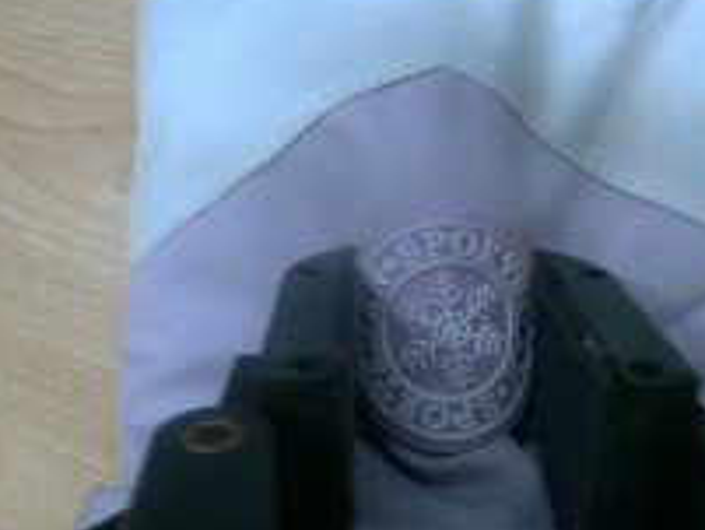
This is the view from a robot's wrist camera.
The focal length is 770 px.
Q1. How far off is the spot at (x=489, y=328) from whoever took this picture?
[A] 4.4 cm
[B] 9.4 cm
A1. B

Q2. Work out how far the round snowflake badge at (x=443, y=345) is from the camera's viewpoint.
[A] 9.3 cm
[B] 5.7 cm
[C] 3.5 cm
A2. A

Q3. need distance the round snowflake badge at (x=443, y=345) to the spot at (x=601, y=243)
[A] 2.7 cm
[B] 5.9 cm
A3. A

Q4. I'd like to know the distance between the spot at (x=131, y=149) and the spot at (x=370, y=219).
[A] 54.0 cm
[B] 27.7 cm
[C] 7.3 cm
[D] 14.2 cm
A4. C

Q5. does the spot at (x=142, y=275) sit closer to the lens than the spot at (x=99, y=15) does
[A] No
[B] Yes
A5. B

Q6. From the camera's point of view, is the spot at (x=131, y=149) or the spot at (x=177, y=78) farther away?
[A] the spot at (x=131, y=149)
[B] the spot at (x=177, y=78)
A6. A

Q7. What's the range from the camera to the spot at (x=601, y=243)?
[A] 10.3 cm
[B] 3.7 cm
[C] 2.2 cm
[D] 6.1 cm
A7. A

